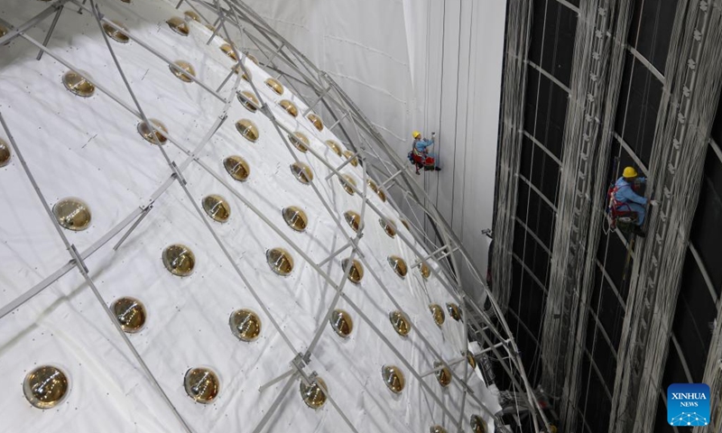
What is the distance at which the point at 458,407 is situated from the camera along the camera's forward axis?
10812 mm

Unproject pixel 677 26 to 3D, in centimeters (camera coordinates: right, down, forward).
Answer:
(366, -220, 810)

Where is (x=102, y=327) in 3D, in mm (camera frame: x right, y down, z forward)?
(-2655, 1135, 7184)

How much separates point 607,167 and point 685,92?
2855 mm

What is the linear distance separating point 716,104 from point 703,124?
316mm

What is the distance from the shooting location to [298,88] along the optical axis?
18.9 metres

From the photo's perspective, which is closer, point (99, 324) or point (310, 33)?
point (99, 324)

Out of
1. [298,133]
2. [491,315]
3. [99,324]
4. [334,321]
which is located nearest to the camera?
[99,324]

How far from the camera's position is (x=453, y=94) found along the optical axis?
48.3ft

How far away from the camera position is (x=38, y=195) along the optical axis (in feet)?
23.9

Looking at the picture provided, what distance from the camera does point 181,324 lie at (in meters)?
7.77

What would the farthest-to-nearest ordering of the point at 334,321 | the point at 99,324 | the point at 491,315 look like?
the point at 491,315 > the point at 334,321 > the point at 99,324

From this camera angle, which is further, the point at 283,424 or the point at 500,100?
the point at 500,100

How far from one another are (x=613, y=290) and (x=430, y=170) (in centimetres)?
575

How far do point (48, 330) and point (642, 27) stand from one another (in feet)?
26.5

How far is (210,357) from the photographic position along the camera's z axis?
7.82m

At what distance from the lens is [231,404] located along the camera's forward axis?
25.4ft

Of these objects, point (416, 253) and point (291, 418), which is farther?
point (416, 253)

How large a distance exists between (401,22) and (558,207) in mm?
5732

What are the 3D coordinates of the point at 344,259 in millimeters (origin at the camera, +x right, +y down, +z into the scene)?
(-238, 612, 9992)

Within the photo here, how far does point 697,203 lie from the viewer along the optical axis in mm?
8227

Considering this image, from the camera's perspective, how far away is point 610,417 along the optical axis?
11.7 m

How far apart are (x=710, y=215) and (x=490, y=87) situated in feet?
21.0
